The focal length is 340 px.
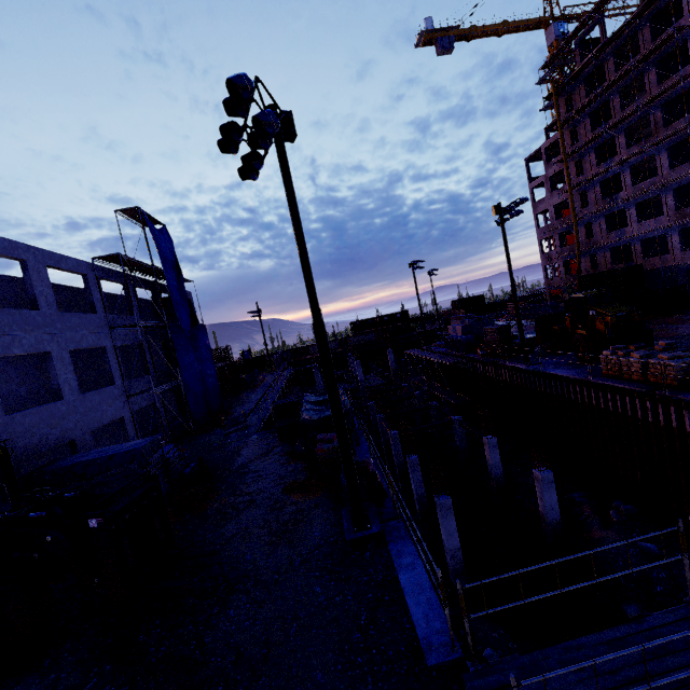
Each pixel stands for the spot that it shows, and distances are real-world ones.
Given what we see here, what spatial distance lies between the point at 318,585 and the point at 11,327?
14883 millimetres

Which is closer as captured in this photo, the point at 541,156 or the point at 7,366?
the point at 7,366

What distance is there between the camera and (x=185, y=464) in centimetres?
1691

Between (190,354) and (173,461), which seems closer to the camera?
(173,461)

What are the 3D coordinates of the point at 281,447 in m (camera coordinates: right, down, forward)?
(-3.08, 5.02, 16.83)

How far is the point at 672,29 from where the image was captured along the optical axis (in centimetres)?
3116

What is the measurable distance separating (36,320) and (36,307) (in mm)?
711

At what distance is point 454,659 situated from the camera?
5.56 meters

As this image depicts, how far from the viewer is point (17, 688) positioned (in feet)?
22.1

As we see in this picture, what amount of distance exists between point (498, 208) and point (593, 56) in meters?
31.3

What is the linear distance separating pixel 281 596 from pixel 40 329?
49.3ft

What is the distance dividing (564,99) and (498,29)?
24788 millimetres

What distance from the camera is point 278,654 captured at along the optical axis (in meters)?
6.28

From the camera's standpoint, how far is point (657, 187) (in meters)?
33.6

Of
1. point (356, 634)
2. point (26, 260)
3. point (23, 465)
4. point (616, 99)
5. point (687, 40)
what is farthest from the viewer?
point (616, 99)

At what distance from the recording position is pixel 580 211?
148ft

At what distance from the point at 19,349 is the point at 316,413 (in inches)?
482

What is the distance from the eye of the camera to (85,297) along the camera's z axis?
80.9ft

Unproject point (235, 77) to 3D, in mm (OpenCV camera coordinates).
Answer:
(-2298, -5627, 7246)

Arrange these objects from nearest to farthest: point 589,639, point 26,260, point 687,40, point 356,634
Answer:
point 589,639 → point 356,634 → point 26,260 → point 687,40

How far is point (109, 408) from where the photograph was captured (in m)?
18.2

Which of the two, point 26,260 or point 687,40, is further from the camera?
point 687,40

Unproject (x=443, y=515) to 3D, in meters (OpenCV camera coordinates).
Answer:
(4.51, 7.81, 15.77)
